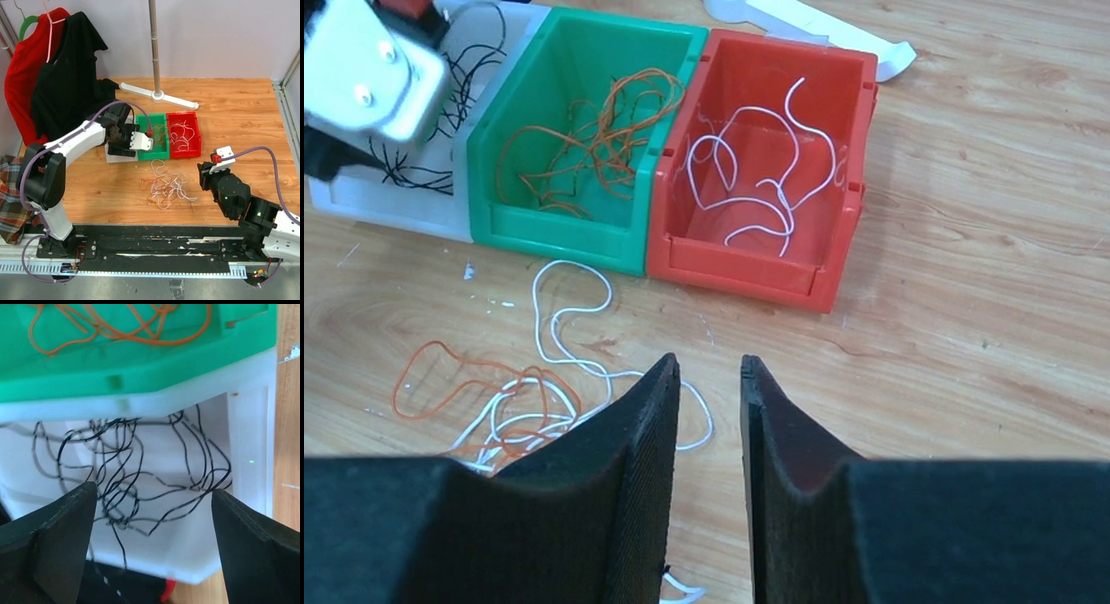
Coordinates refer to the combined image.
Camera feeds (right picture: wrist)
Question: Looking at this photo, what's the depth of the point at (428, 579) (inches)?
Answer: 1.3 inches

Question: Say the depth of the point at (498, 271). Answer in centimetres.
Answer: 38.9 centimetres

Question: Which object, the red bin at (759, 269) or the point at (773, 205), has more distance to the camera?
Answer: the point at (773, 205)

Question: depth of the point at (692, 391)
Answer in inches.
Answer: 13.3 inches

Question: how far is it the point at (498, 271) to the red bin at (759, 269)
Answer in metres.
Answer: 0.189 metres

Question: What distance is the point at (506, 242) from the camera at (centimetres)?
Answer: 36.1 centimetres

